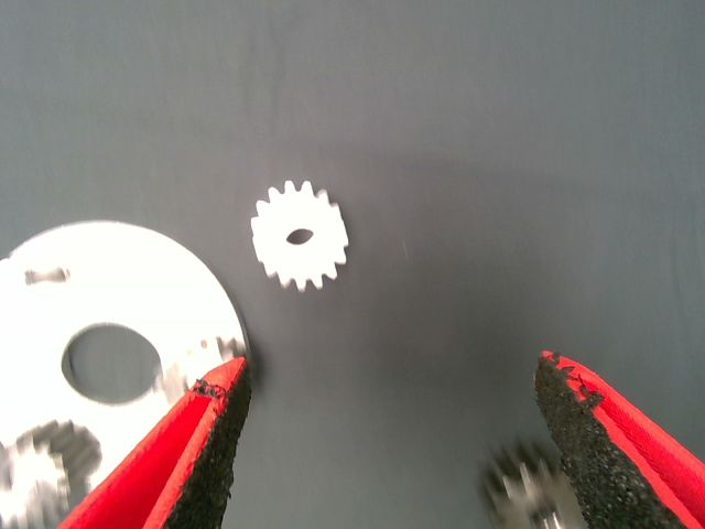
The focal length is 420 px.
[request] Taking depth into account, what's the distance between the spot at pixel (151, 382) and the spot at pixel (397, 143)? Use a full sentence.
[reply] The spot at pixel (397, 143) lies at a distance from the spot at pixel (151, 382) of about 0.178 m.
[request] Tell which is farther away: the spot at pixel (151, 382) or the spot at pixel (641, 467). Use a full sentence.
[reply] Measured from the camera, the farther of the spot at pixel (151, 382) and the spot at pixel (641, 467) is the spot at pixel (151, 382).
[request] Please compute the straight-line distance between the spot at pixel (169, 258) and the spot at pixel (387, 139). Use a full sentence.
[reply] The spot at pixel (387, 139) lies at a distance from the spot at pixel (169, 258) of about 0.128 m.
[request] What's the 3D distance the spot at pixel (481, 393) to the spot at pixel (367, 313)? Use a full sentence.
[reply] The estimated distance from the spot at pixel (367, 313) to the spot at pixel (481, 393) is 0.079 m.
[request] What distance is the spot at pixel (387, 139) from the camera at? Use a full sentence.
[reply] The camera sees the spot at pixel (387, 139) at a depth of 0.219 m.
[request] Checking: how far is the spot at pixel (367, 313) from my camera right now? Use a full sentence.
[reply] The estimated depth of the spot at pixel (367, 313) from the camera is 0.227 m.
[request] Estimate depth: the spot at pixel (481, 393). Use a full sentence.
[reply] Relative to the camera, the spot at pixel (481, 393) sits at a depth of 0.234 m.
